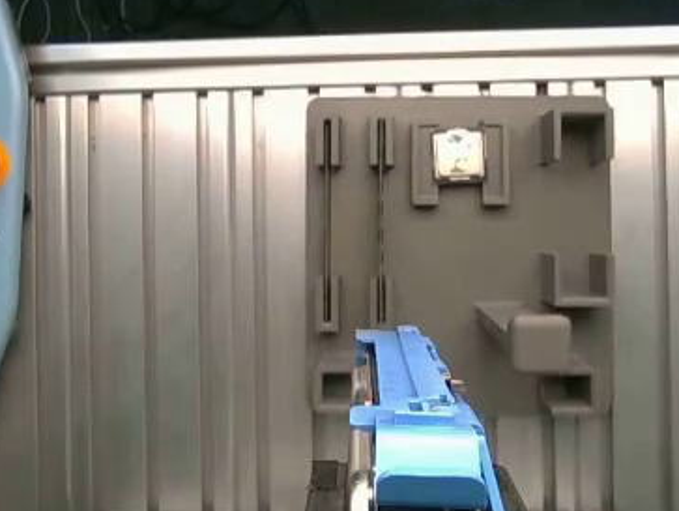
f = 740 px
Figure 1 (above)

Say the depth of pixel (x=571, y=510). It's 516 millimeters away.
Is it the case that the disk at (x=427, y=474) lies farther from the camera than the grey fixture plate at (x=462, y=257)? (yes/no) no
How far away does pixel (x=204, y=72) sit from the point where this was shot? Maybe 522 millimeters.
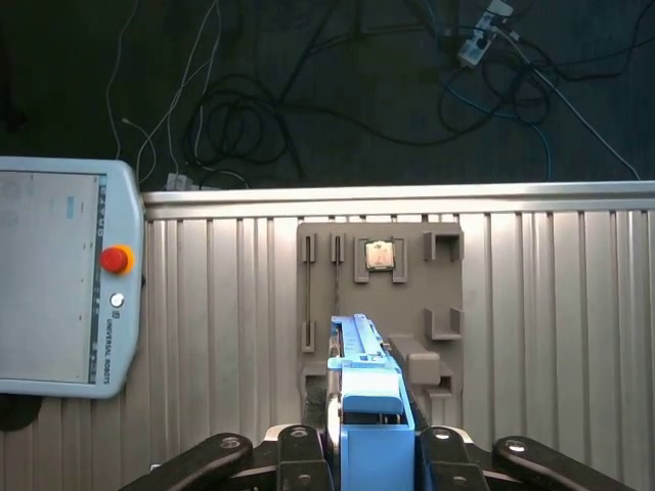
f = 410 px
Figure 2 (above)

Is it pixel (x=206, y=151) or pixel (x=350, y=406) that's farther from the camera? Looks like pixel (x=206, y=151).
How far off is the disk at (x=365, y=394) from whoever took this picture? About 114 millimeters.
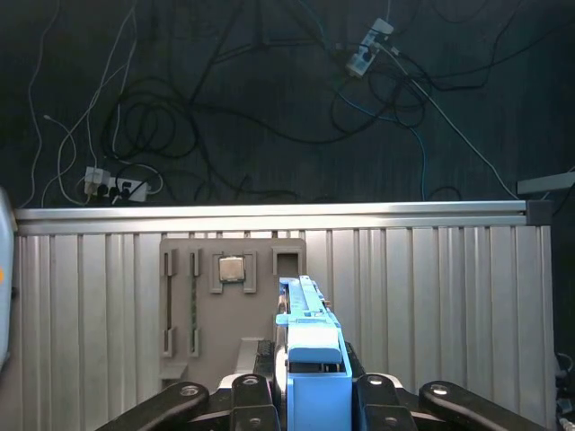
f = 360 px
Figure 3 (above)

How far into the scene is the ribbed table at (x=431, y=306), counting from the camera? Roughly 521 millimeters from the viewpoint.
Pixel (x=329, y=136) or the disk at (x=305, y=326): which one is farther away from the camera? The farther one is pixel (x=329, y=136).
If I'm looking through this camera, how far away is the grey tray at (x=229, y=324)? That's 502 millimeters.
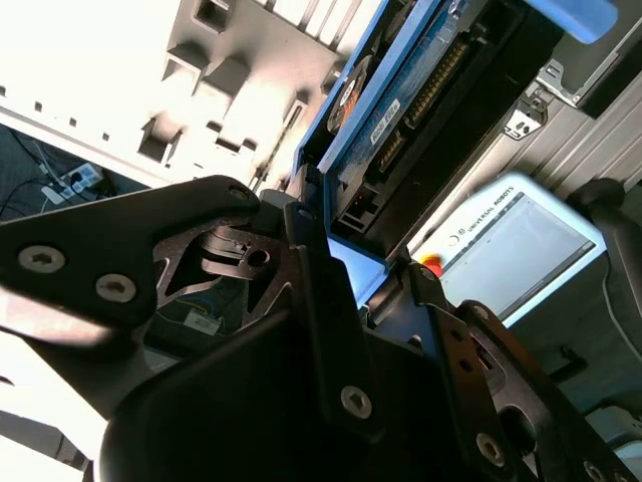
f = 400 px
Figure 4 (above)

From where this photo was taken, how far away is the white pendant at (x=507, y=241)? I'd say 561 millimeters.
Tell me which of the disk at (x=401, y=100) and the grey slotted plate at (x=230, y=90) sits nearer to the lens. The disk sits closer.
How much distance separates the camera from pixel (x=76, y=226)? 74 millimeters, roughly.
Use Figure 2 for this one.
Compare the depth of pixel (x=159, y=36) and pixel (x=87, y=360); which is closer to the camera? Pixel (x=87, y=360) is the nearer one.
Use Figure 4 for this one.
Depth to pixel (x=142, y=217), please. That's 84 millimeters.
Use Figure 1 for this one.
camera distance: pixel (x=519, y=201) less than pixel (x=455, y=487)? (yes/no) no
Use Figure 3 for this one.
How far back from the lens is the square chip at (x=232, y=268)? The camera is 493 millimeters from the square chip at (x=232, y=268).
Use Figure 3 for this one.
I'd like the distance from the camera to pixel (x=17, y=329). Looks like 499 millimeters.
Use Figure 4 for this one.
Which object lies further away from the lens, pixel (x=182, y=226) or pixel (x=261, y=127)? The farther one is pixel (x=261, y=127).
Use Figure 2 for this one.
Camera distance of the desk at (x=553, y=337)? The camera is 510 millimeters from the desk at (x=553, y=337).
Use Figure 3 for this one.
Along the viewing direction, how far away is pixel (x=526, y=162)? Around 1352 millimeters.
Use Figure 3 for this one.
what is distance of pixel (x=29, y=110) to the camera It's roughly 1304 millimeters from the lens.
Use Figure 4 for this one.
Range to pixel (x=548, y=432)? About 93 millimeters.
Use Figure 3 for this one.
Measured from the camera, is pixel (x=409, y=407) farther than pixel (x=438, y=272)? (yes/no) no
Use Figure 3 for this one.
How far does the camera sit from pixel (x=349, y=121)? 1339 millimeters.
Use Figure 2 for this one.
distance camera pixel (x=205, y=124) It's 1380 millimeters away.
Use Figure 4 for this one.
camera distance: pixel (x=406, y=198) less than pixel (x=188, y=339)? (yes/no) yes
